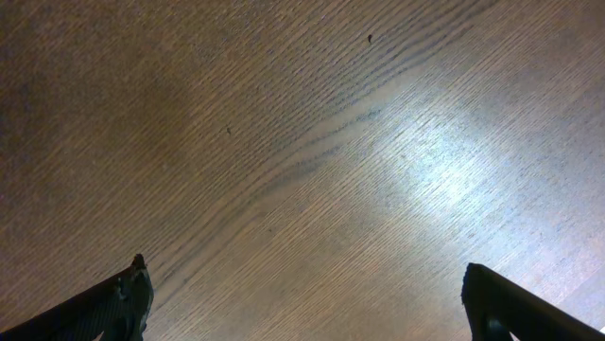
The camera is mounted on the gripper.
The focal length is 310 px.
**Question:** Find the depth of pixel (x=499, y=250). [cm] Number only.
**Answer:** 25.6

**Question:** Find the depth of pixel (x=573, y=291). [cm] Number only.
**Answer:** 30.1

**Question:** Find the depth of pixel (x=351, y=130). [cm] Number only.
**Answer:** 18.9

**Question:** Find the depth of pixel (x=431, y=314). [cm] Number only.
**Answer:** 26.1

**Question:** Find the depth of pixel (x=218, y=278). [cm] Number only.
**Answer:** 20.0

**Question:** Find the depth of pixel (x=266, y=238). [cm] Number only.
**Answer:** 19.9

